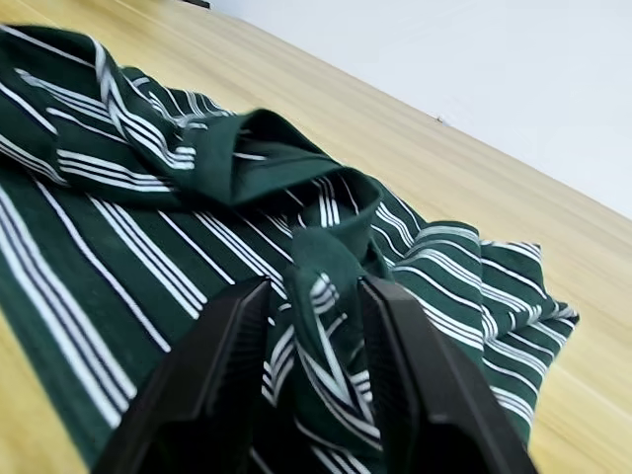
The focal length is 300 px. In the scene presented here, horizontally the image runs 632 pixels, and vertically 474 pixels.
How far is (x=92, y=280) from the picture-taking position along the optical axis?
10.6 centimetres

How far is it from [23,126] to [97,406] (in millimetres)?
105

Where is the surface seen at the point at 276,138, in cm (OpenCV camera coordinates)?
(-2.1, -6.2, 15.8)

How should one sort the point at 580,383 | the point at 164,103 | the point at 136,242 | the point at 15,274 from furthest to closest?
the point at 164,103 → the point at 580,383 → the point at 136,242 → the point at 15,274

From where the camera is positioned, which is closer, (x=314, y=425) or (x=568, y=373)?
(x=314, y=425)

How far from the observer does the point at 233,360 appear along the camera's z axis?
0.064 meters

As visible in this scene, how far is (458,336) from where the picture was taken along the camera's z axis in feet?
0.393

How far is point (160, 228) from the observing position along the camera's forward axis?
0.135 metres

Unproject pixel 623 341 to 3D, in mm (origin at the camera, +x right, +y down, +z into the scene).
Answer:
(224, 62, 215)

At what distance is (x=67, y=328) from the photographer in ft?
0.301

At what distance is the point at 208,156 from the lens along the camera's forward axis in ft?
0.437

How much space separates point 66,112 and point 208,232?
70mm

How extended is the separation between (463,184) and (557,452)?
1.053 ft

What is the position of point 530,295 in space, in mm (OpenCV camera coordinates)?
(117, 22, 164)

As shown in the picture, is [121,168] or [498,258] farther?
[498,258]

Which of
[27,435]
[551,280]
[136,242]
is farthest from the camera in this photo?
[551,280]

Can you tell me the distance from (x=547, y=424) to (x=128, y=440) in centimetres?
16.3

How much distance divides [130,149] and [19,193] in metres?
0.046

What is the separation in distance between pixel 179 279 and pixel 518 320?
16.5 centimetres

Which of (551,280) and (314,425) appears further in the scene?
(551,280)

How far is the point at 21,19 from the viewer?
0.302 metres

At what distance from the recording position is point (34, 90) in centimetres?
11.1

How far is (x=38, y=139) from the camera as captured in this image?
0.368 feet
